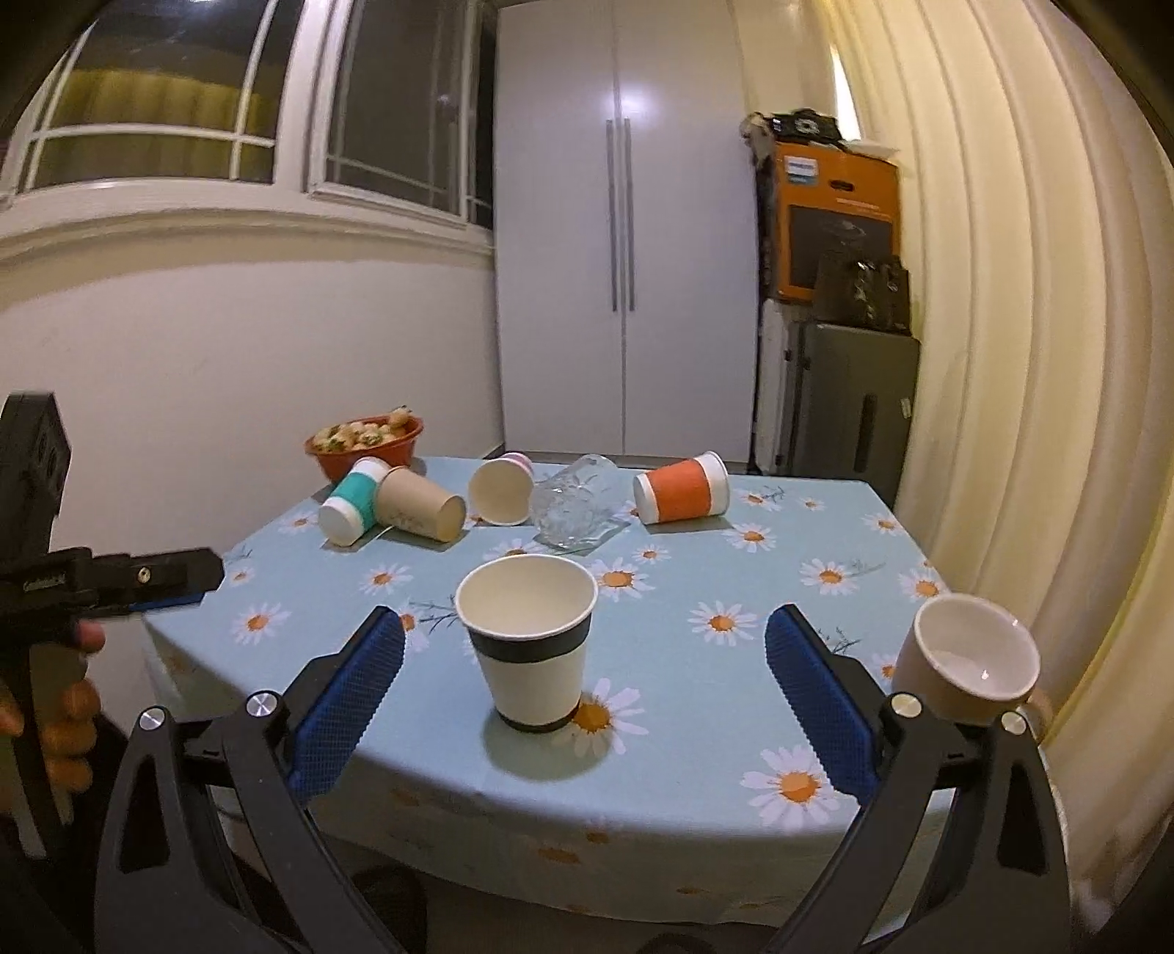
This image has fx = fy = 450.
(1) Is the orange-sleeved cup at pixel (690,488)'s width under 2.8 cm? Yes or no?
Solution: No.
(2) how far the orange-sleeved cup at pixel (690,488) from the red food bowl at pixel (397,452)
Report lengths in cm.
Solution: roughly 38.9 cm
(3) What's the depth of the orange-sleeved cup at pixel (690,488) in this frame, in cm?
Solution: Somewhere near 46.1 cm.
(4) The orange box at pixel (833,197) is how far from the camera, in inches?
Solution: 40.1 in.
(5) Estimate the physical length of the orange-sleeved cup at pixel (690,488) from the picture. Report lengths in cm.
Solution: I'd guess 10.1 cm.
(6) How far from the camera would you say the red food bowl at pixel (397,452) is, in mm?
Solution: Approximately 582 mm.
